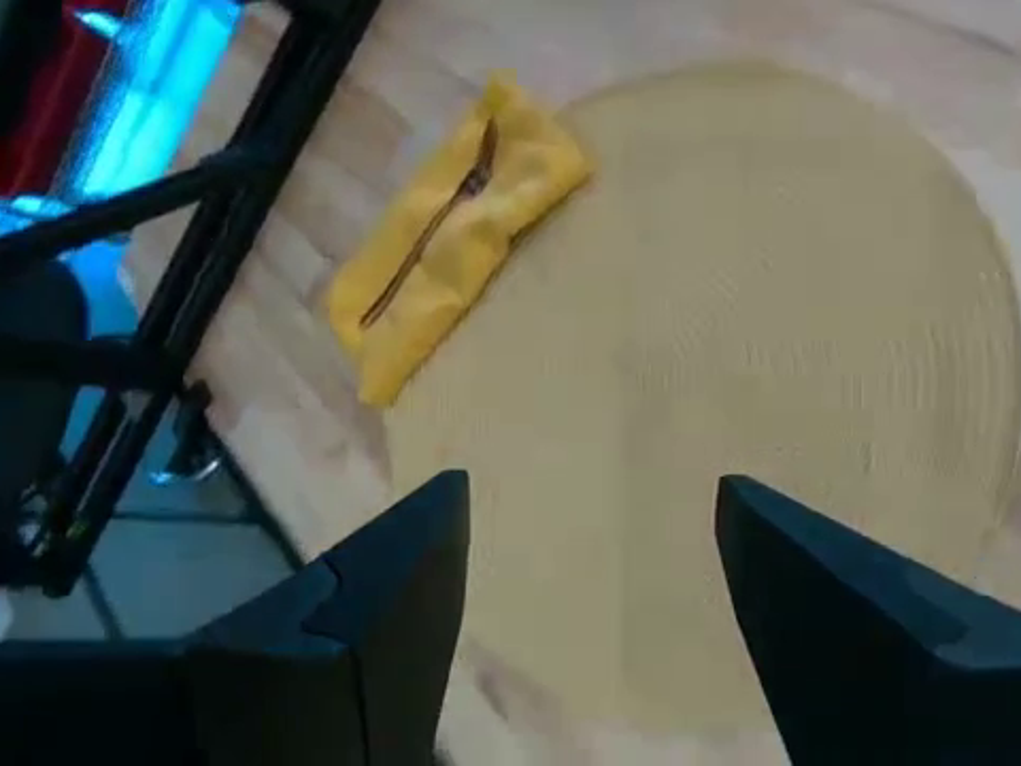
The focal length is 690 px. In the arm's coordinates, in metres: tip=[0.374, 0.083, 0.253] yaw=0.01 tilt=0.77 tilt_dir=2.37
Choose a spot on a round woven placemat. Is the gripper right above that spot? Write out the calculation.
Round woven placemat: pixel (743, 320)
Going straight down, the gripper lands at: (870, 495)
Offset right in the image ≈ -0.055 m
Offset up in the image ≈ 0.091 m
Image right, in the arm's axes = (cos(yaw), sin(yaw)) = (cos(0.01), sin(0.01)) = (1.000, 0.010)
Image up, in the arm's axes = (-sin(yaw), cos(yaw)) = (-0.010, 1.000)
Move = offset right × image right + offset up × image up = -0.055 × (1.000, 0.010) + 0.091 × (-0.010, 1.000) = (-0.056, 0.090) m
New position = tip + move = (0.374, 0.083) + (-0.056, 0.090) = (0.318, 0.173) m
Distance to move = √((-0.056)² + 0.090²) = 0.106 m
Lined up (within 0.02 m)? 0.106 ≥ 0.02, so no
